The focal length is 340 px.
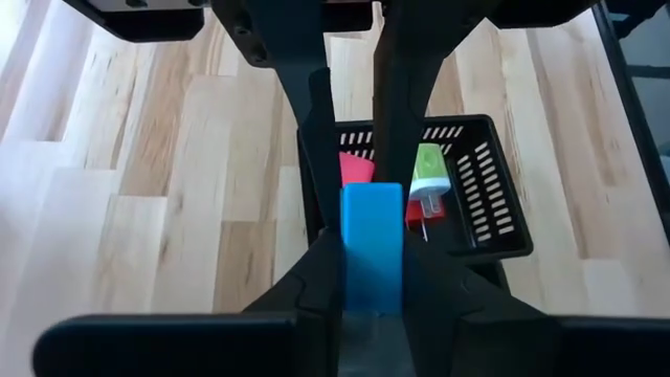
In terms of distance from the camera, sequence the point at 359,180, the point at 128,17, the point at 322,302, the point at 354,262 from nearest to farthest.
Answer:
the point at 322,302, the point at 354,262, the point at 128,17, the point at 359,180

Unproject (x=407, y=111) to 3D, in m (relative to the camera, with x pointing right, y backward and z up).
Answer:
(0.023, -0.110, 0.026)

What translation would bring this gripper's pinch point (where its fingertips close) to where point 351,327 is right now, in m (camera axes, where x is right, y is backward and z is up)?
(0.001, -0.154, -0.087)

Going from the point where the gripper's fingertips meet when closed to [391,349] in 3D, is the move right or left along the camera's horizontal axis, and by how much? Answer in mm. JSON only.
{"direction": "right", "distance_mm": 32}

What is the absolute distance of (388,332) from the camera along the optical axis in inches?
10.45

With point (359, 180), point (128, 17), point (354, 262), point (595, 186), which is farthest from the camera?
point (595, 186)

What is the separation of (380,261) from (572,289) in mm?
295

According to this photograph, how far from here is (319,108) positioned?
0.349ft

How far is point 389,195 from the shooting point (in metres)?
0.09

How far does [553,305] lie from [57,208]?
41.8 centimetres

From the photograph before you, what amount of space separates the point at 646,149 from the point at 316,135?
0.42 meters

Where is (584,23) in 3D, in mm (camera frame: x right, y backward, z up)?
(304, -412, 206)

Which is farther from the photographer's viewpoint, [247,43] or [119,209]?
[119,209]

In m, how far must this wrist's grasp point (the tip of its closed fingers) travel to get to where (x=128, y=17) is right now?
0.12

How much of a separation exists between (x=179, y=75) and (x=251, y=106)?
0.07 meters

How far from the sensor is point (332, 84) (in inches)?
13.19

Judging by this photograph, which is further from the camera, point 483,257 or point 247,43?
point 483,257

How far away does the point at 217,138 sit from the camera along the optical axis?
30.2 cm

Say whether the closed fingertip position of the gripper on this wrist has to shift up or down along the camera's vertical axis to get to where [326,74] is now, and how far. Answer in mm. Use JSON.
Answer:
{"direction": "up", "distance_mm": 54}

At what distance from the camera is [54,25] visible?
0.32 m

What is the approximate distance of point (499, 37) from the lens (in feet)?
1.26

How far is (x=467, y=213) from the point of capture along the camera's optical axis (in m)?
0.30

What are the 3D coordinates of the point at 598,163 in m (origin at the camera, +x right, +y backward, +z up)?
(0.268, -0.344, 0.028)

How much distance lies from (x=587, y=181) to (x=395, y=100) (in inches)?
12.85

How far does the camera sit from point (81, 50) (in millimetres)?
313

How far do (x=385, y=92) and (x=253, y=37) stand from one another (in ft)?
0.15

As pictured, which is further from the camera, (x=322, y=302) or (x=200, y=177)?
(x=200, y=177)
